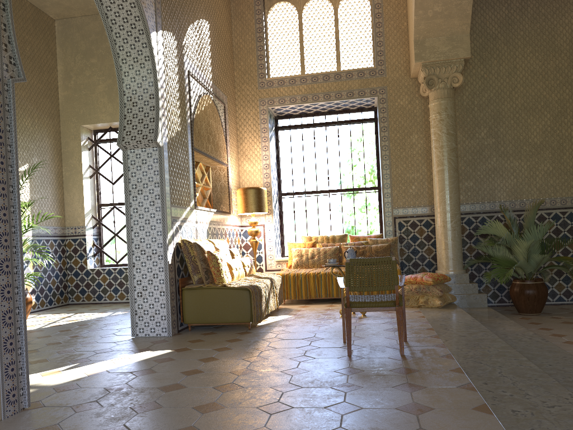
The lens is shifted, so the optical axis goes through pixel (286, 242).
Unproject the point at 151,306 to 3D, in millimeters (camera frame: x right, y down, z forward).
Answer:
(-2211, 1048, 8140)

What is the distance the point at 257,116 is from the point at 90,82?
4.85m

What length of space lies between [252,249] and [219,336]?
5.23m

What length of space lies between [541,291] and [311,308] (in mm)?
4802

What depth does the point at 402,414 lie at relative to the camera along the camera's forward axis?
13.3 feet

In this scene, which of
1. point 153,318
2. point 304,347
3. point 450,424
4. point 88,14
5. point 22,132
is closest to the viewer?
point 450,424

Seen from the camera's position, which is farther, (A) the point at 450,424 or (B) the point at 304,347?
(B) the point at 304,347

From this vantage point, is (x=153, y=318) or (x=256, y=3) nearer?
(x=153, y=318)

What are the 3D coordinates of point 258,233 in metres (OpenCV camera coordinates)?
(-0.68, -0.22, 12.10)

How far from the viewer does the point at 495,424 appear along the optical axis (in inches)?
147

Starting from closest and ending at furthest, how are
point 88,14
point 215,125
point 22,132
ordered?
point 215,125, point 22,132, point 88,14

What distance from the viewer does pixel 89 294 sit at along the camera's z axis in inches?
542

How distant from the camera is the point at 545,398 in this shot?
426 centimetres

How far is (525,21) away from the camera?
38.8ft

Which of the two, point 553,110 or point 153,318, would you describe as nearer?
point 153,318

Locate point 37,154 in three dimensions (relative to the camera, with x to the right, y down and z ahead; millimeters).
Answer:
(-6452, -2293, 12852)

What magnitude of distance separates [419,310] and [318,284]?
2590 millimetres

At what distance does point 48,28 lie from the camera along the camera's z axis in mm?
13565

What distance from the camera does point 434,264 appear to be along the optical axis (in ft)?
40.1

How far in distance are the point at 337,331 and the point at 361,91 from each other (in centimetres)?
709

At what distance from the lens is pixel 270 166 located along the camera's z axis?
1288 centimetres

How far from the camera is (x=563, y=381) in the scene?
5290 millimetres

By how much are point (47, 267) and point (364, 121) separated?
9264 mm
